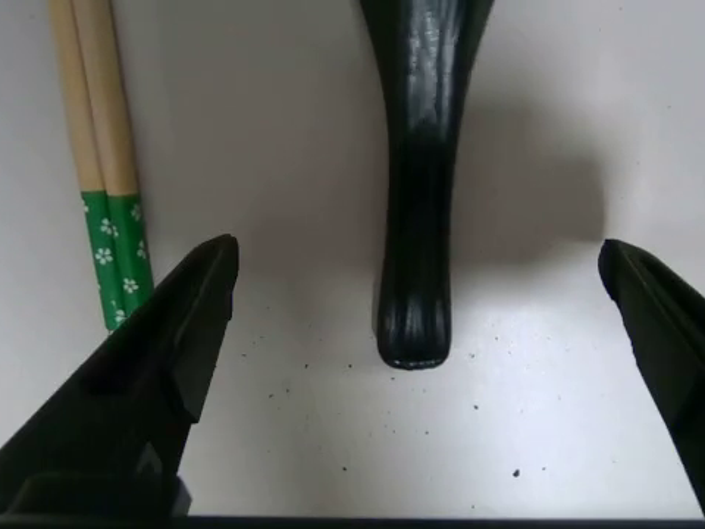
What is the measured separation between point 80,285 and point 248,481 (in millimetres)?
88

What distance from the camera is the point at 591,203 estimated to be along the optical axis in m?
0.14

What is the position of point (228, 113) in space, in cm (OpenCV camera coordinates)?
(-3.4, -4.2, 13.6)

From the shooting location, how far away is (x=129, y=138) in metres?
0.14

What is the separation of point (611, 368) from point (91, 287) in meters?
0.17

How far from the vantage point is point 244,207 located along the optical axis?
144 mm

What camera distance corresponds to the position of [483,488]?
0.17m

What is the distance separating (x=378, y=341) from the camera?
150 millimetres

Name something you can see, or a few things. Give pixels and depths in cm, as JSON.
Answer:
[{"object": "spoon handle", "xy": [413, 175], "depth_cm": 12.8}, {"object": "chopsticks", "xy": [94, 162], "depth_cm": 13.8}]

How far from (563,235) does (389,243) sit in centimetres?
5.4

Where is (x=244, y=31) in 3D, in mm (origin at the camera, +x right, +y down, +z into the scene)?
(-28, -62, 129)

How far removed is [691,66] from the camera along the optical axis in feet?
0.41

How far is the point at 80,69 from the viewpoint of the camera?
132 millimetres

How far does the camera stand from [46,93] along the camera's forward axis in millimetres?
136

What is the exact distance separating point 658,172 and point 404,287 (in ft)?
0.27
